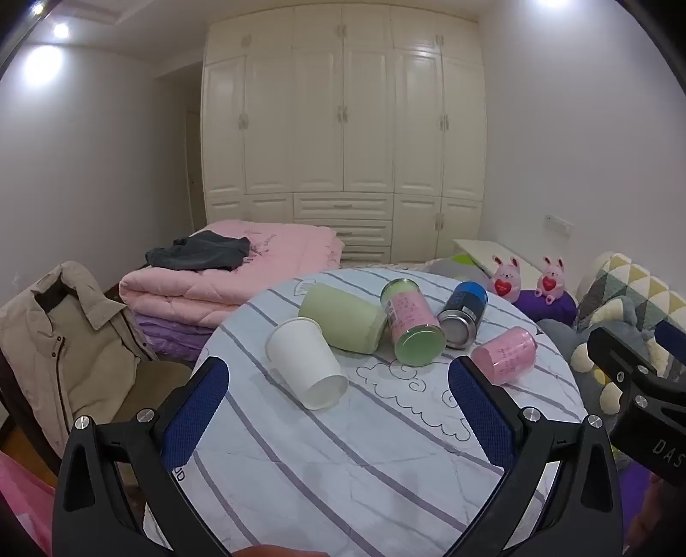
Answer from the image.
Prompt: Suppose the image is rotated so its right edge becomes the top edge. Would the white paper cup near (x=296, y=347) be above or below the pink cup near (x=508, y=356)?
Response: Below.

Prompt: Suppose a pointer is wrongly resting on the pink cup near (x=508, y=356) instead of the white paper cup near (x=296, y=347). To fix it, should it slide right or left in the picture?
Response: Left.

